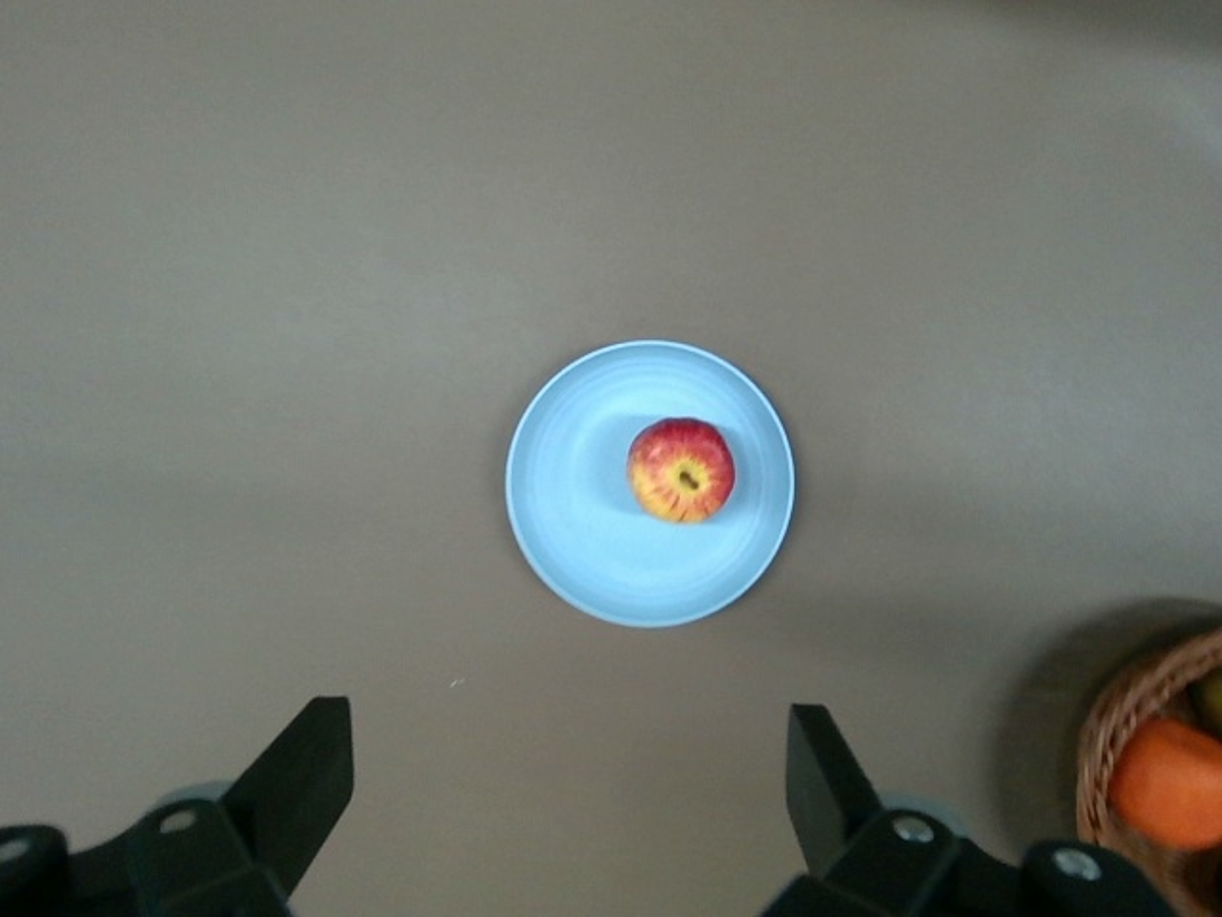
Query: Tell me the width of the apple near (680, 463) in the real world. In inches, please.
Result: 2.7 inches
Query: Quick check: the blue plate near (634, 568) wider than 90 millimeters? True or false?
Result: true
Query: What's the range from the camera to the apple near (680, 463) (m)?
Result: 0.473 meters
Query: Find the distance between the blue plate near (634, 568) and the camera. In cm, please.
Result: 53.6 centimeters
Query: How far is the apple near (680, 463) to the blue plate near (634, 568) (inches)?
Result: 4.0 inches
